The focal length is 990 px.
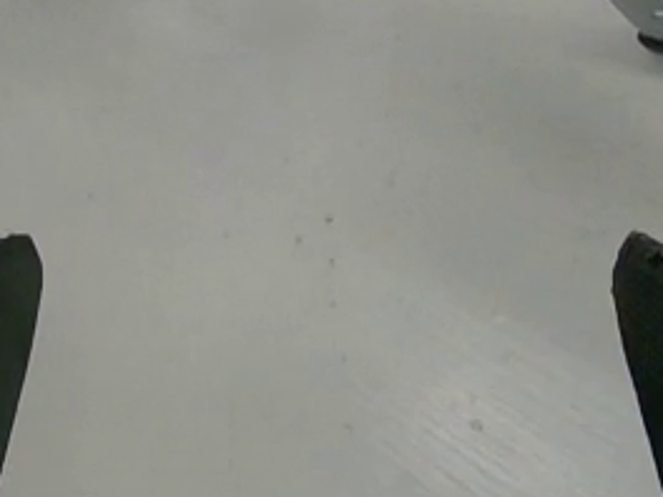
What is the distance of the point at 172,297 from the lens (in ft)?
1.377

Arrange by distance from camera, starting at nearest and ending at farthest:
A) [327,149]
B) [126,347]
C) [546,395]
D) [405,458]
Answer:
1. [546,395]
2. [405,458]
3. [327,149]
4. [126,347]

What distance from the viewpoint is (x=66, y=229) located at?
1.522 feet

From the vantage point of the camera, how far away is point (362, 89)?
380 mm

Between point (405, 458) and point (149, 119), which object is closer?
point (405, 458)

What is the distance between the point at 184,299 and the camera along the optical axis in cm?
41.6

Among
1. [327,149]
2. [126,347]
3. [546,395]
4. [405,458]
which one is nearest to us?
[546,395]

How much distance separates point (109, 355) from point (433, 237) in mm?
163

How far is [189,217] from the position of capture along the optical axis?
42.1 cm

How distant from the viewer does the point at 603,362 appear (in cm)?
31.5

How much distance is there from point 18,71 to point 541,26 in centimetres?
28.7

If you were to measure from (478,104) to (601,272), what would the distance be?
7.5 cm

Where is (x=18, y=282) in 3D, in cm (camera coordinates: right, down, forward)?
(-4.5, 0.5, 14.2)

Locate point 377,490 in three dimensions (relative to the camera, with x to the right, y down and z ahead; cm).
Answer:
(1.6, 8.3, 35.4)

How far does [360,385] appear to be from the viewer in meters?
0.363

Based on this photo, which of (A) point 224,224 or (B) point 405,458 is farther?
(A) point 224,224

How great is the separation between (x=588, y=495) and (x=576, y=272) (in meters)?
0.068

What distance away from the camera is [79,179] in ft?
1.521

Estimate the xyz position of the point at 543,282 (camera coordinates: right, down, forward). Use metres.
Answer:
(0.070, 0.011, 0.329)

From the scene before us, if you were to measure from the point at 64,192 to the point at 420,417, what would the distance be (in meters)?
0.215

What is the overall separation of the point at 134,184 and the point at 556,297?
204 millimetres

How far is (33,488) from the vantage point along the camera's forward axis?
0.449 metres

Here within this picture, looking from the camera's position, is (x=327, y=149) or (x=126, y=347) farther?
(x=126, y=347)
